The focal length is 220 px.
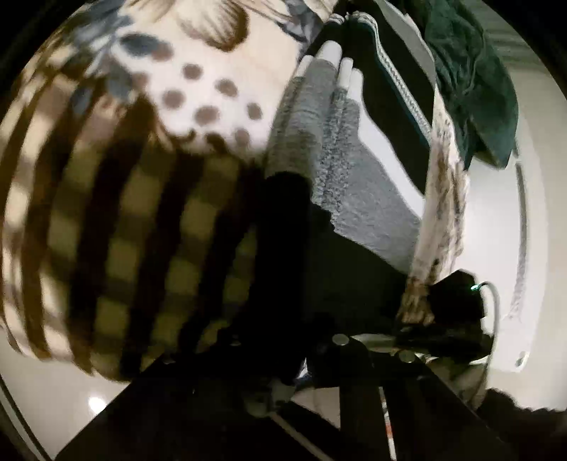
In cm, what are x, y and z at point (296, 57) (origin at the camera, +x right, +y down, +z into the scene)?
(0.8, -12.2, 10.4)

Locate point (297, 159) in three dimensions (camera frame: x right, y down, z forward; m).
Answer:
(0.006, -0.042, 0.103)

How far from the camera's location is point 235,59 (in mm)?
82

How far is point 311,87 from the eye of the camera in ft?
0.343

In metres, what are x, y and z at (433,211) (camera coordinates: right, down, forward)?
(0.281, -0.063, 0.341)

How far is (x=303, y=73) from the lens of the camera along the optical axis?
10.5cm

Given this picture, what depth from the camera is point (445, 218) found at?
43.2cm

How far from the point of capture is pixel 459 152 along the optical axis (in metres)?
0.555

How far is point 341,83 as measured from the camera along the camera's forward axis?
11.7 centimetres

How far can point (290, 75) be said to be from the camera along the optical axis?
10.5cm

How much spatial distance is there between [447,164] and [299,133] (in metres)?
0.580

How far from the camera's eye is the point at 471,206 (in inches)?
24.31

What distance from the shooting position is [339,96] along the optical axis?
0.387 ft

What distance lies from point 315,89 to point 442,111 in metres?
0.627
